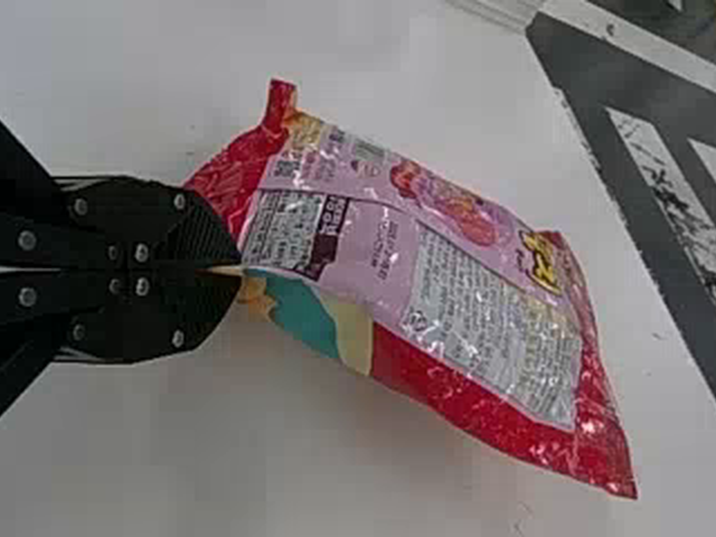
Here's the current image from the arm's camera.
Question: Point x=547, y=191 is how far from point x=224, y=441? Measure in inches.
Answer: 13.4 in

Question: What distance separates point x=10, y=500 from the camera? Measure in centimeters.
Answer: 17.6 cm

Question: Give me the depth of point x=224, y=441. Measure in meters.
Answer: 0.212 m

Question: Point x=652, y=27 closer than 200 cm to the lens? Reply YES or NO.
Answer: NO

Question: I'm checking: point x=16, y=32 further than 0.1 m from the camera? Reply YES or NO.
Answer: YES

